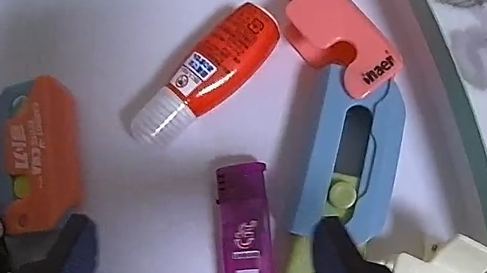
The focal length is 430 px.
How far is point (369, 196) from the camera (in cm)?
15.1
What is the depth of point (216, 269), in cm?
16.9
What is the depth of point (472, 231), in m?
0.150
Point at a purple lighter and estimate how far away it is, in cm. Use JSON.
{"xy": [241, 191], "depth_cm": 16.7}
